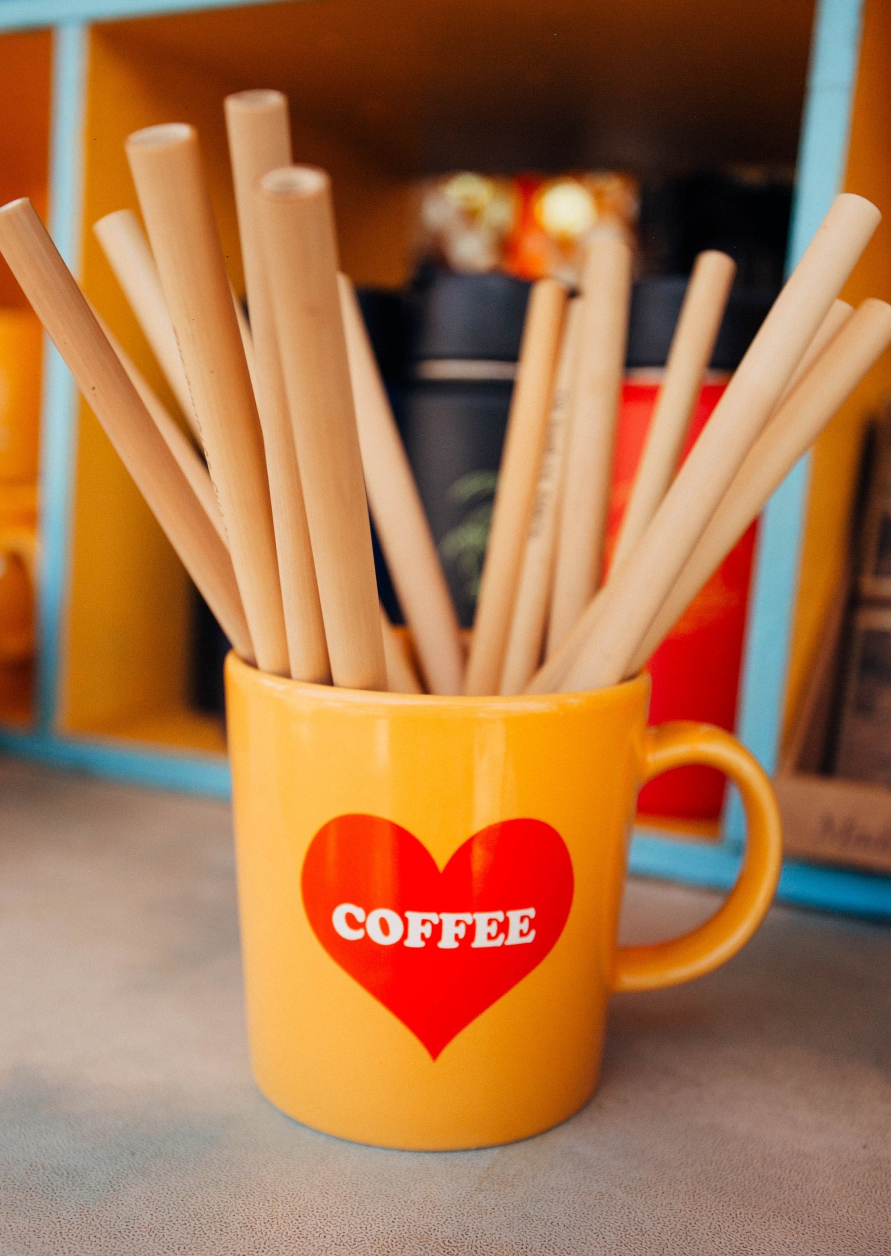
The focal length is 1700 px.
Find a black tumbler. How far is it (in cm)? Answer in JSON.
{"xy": [460, 408], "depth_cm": 51.9}
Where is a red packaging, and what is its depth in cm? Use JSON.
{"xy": [701, 626], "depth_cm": 49.9}
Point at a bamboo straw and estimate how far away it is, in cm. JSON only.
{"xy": [269, 388], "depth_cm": 31.7}
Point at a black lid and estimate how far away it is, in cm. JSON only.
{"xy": [665, 318], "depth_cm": 49.6}
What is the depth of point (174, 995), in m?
0.406
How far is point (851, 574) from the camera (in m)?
0.516
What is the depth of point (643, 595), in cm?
34.5
